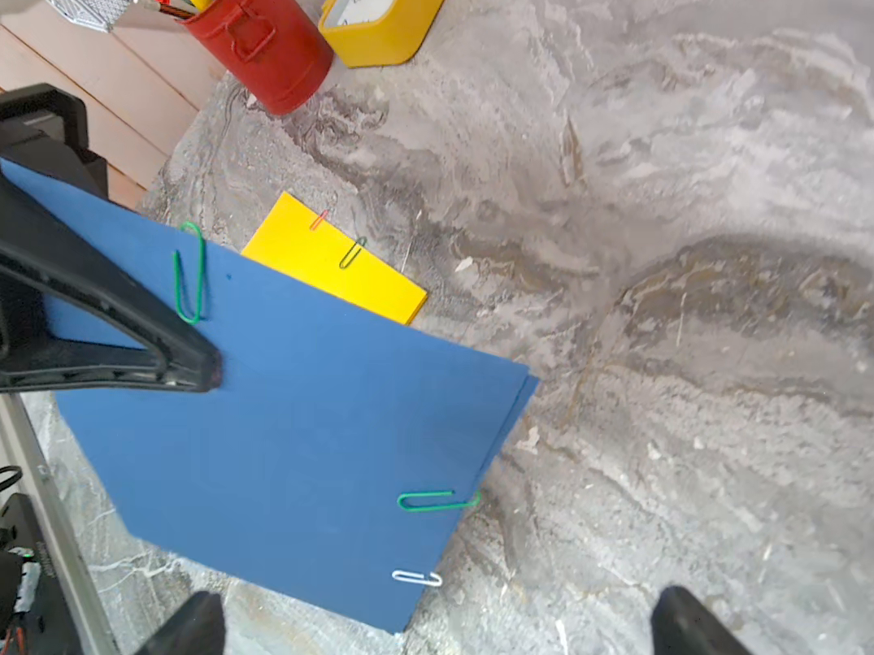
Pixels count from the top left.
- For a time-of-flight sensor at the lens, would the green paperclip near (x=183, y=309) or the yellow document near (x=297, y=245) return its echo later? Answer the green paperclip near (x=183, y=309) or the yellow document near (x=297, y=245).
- The yellow document.
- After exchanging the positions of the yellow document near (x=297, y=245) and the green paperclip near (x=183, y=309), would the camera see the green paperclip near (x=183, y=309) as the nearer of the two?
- No.
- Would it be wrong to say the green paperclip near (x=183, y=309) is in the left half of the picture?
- No.
